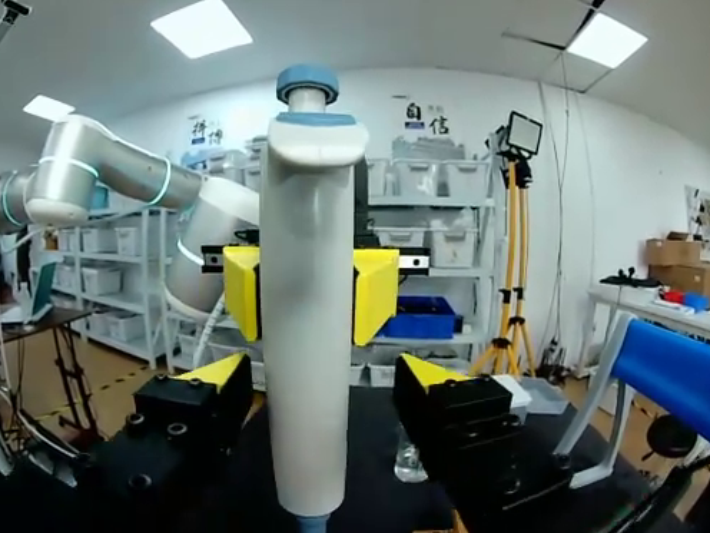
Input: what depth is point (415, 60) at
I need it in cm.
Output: 207 cm.
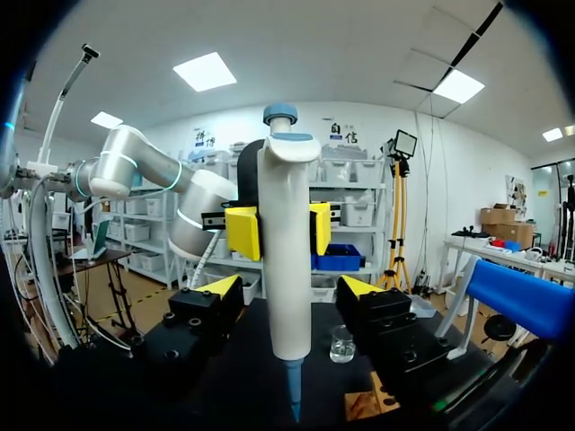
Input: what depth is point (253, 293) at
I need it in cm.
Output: 183 cm.
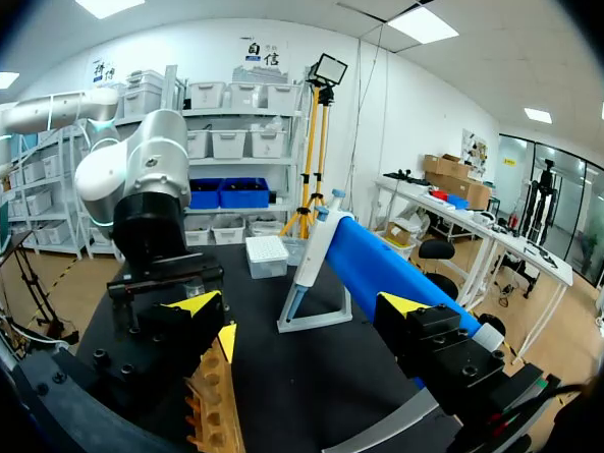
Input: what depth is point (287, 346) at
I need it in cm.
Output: 37 cm.
